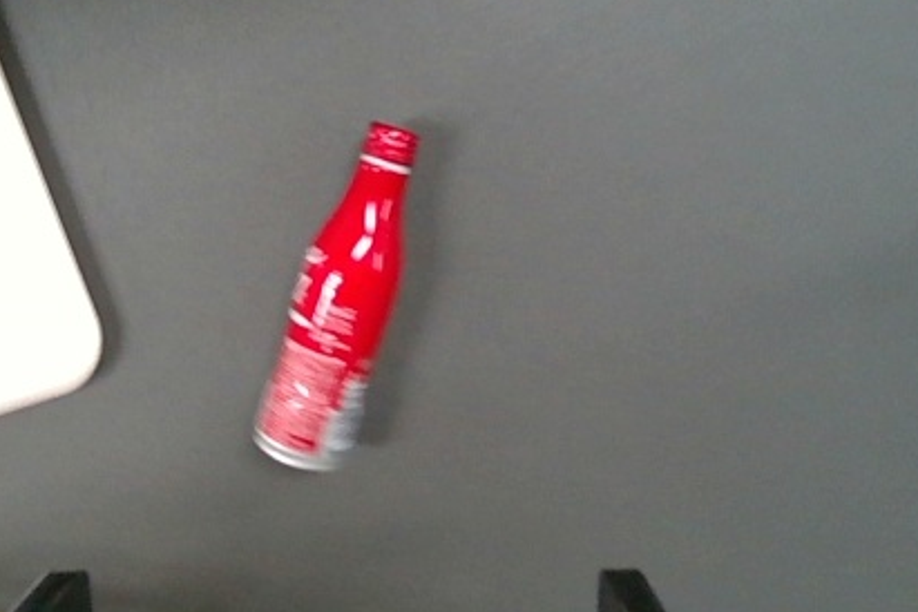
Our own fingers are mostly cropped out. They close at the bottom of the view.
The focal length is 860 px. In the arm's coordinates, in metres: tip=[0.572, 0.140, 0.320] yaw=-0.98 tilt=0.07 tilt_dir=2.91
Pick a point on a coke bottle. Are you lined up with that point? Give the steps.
Coke bottle: pixel (338, 304)
Going straight down, the gripper lands at: (402, 286)
Offset right in the image ~ -0.030 m
Offset up in the image ~ 0.000 m
Image right, in the arm's axes = (cos(yaw), sin(yaw)) = (cos(-0.98), sin(-0.98)) = (0.557, -0.830)
Image up, in the arm's axes = (-sin(yaw), cos(yaw)) = (0.830, 0.557)
Move = offset right * image right + offset up * image up = -0.030 * (0.557, -0.830) + 0.000 * (0.830, 0.557) = (-0.017, 0.025) m
Target = tip + move = (0.572, 0.140) + (-0.017, 0.025) = (0.555, 0.165) m
Length of the move = sqrt((-0.017)**2 + 0.025**2) = 0.030 m
Lined up (within 0.02 m)? 0.030 >= 0.02, so no
